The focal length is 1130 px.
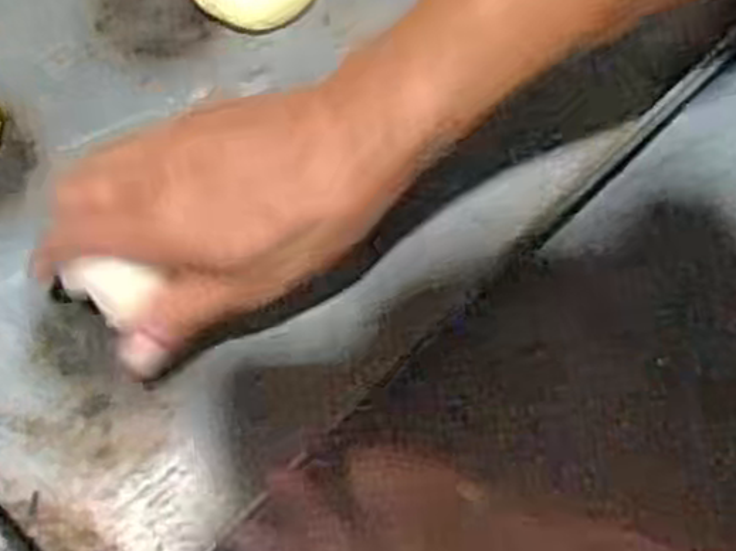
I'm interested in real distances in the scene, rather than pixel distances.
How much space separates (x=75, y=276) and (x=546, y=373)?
21.5cm

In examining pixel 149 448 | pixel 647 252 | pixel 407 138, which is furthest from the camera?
pixel 647 252

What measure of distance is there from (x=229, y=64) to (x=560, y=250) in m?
0.18

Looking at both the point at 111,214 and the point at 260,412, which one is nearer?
the point at 111,214

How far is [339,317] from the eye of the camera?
514 mm

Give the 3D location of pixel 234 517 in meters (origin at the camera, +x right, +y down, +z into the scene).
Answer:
(-0.057, 0.103, 0.482)

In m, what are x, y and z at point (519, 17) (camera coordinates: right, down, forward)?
(0.049, -0.084, 0.370)

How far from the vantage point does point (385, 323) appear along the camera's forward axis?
0.52m

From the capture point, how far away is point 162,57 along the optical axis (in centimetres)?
55.4

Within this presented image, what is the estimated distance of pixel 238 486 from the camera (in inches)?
19.12

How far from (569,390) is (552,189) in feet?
0.31

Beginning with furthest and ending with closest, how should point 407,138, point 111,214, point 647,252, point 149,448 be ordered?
point 647,252
point 149,448
point 111,214
point 407,138

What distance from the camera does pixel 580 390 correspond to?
517 millimetres

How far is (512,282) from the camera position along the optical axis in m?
0.53

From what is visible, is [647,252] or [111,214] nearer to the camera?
[111,214]

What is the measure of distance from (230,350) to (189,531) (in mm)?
80

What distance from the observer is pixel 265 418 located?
1.634 ft

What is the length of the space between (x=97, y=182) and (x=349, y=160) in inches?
4.31

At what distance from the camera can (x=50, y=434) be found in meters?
0.48

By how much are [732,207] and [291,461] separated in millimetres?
238

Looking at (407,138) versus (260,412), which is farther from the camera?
(260,412)

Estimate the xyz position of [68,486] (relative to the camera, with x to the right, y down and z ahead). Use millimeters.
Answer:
(-128, 90, 477)

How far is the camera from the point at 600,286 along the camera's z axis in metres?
0.53
